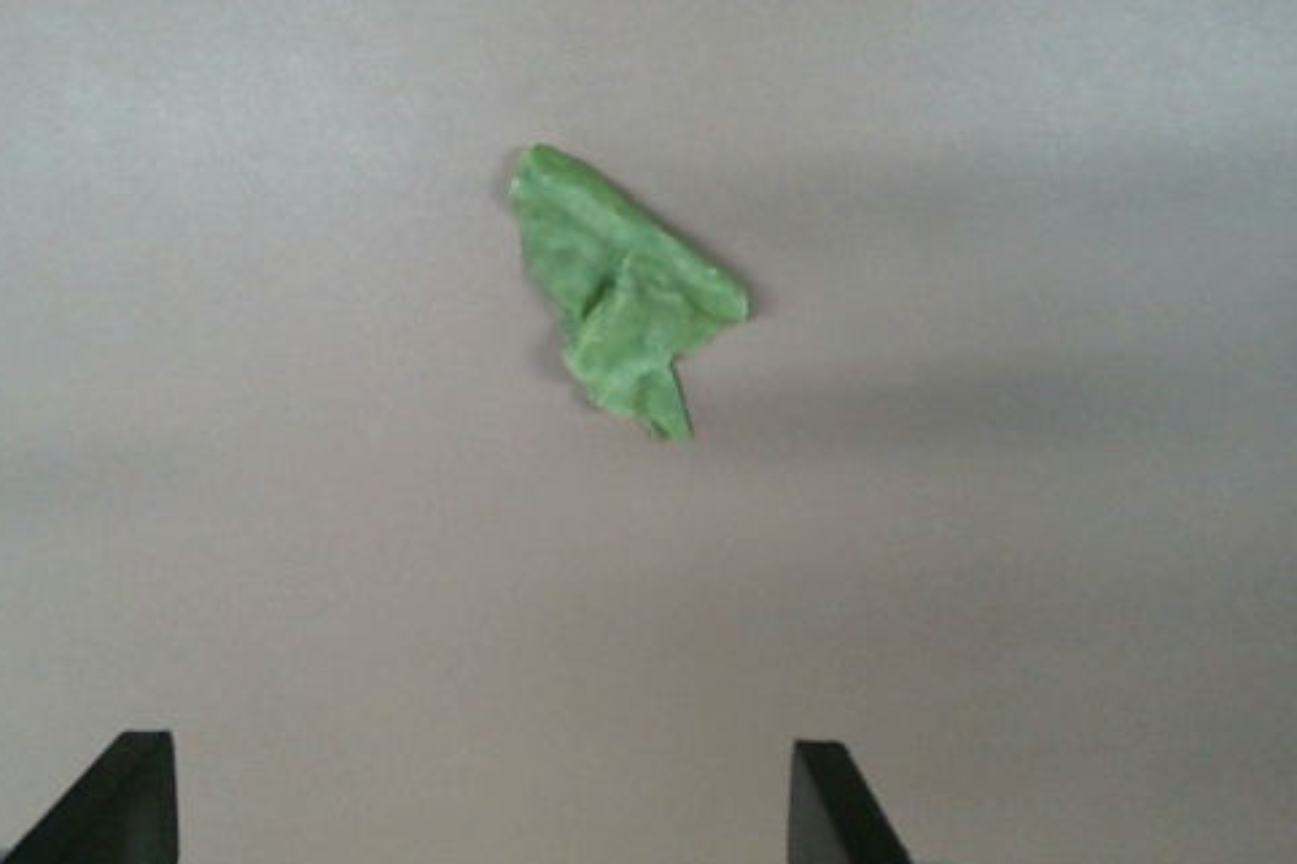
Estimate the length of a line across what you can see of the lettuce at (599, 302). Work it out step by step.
Actual size ≈ 7.4 cm
Endpoints: (561, 354), (660, 220)
Apparent size = √((660 - 561)² + (354 - 220)²) = 167 px
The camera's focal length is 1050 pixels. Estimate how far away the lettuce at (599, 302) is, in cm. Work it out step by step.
Depth = focal length × actual size / apparent size = 1050 × 7.4 / 167 = 46.5 cm
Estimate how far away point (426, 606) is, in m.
0.506
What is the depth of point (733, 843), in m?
0.530
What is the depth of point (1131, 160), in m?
0.451
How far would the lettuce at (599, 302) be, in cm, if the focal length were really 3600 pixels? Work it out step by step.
Depth = focal length × actual size / apparent size = 3600 × 7.4 / 167 = 159.5 cm
